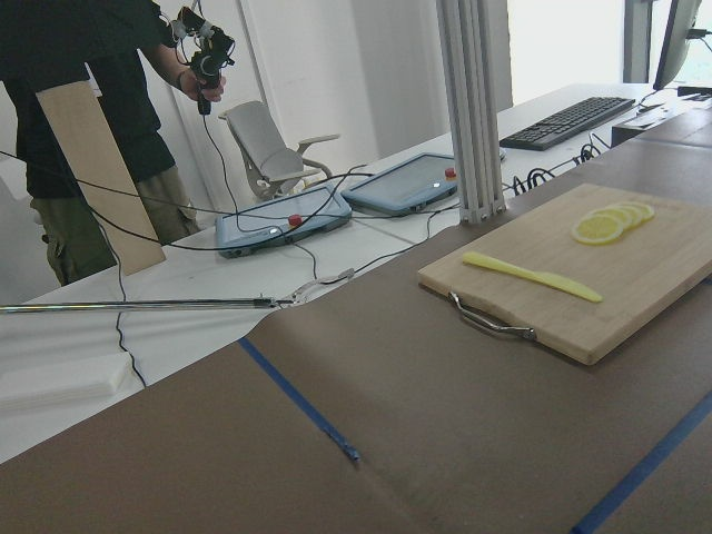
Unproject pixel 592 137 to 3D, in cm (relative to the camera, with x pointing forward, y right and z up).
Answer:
(130.6, 59.6, 33.5)

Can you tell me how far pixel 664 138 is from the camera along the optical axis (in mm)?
902

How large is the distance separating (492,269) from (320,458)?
0.969ft

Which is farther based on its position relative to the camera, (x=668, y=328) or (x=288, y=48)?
(x=288, y=48)

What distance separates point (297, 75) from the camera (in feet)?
8.486

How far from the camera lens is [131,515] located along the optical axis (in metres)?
0.416

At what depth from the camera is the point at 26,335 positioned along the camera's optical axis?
3.155 ft

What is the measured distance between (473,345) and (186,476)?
290mm

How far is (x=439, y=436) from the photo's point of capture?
0.424 m

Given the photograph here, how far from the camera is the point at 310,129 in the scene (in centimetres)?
271.3

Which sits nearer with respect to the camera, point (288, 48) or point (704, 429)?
point (704, 429)

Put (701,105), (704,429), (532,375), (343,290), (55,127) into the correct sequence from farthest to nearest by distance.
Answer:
(701,105)
(55,127)
(343,290)
(532,375)
(704,429)

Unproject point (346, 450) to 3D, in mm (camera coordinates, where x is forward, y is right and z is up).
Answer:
(431, -8, -150)

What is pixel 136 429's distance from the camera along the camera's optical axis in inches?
19.93

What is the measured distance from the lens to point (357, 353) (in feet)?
1.777

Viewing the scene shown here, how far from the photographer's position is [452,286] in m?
0.586

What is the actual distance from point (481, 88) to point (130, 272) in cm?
81.5

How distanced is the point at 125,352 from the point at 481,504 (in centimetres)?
66.1

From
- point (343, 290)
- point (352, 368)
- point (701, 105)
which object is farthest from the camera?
point (701, 105)

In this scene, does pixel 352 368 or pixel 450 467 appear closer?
pixel 450 467

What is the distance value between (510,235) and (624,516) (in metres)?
0.388

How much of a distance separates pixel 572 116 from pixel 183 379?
50.77 inches

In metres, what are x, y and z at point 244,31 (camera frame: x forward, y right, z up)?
(2.387, -0.518, 1.101)
